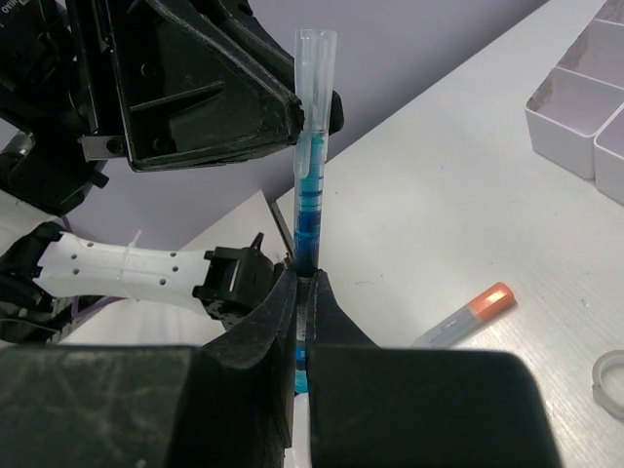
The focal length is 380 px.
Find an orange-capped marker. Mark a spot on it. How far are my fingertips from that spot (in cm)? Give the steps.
Where the fingertips would meet: pixel (305, 280), depth ≈ 14.9 cm
Orange-capped marker: pixel (494, 299), depth ≈ 38.6 cm
Forward = object depth - fingertip depth = 38.6 - 14.9 = 23.7 cm
Right of the fingertips ≈ 18.3 cm
Down from the fingertips ≈ 5.0 cm
Distance = sqrt(forward^2 + right^2 + down^2) = sqrt(23.7^2 + 18.3^2 + 5.0^2) = 30.4 cm
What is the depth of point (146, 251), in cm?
43.4
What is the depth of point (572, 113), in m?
0.43
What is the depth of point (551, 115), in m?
0.45
